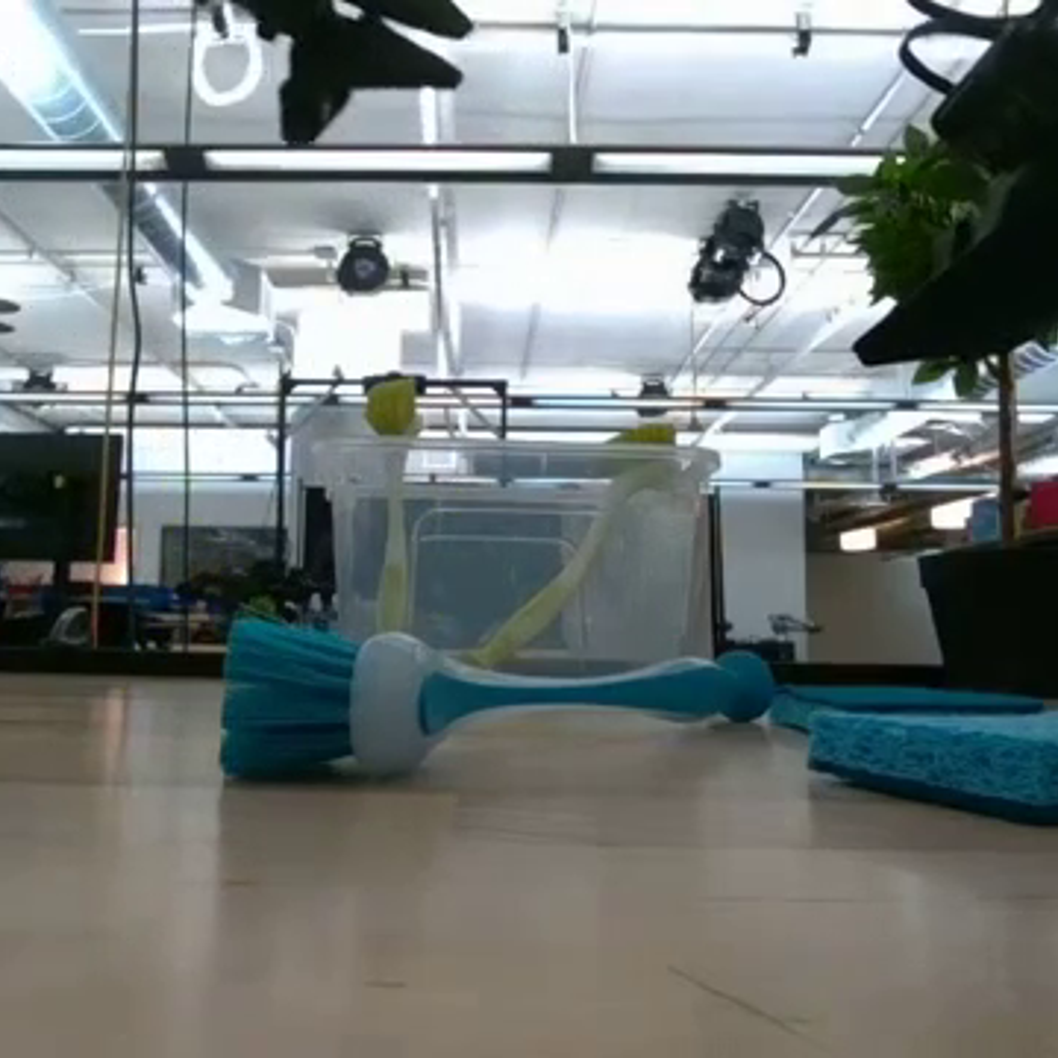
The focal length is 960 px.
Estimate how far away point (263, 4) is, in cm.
48.0
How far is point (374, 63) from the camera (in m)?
0.496
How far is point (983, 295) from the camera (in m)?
0.367
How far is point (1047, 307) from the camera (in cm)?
35.8
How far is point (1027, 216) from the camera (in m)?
0.359
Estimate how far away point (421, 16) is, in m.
0.459
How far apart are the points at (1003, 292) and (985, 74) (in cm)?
8.6
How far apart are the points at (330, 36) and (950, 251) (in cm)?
32.7
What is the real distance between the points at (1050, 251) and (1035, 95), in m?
0.063
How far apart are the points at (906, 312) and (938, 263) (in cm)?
5.8
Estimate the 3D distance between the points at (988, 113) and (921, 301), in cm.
9.1
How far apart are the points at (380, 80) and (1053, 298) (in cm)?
33.1
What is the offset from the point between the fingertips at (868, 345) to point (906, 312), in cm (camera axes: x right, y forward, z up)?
0.9, -1.4, 1.0
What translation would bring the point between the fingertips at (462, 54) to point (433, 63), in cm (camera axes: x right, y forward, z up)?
-1.5, 1.4, 0.3
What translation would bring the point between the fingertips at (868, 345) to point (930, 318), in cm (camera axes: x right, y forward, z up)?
1.7, -1.6, 0.7
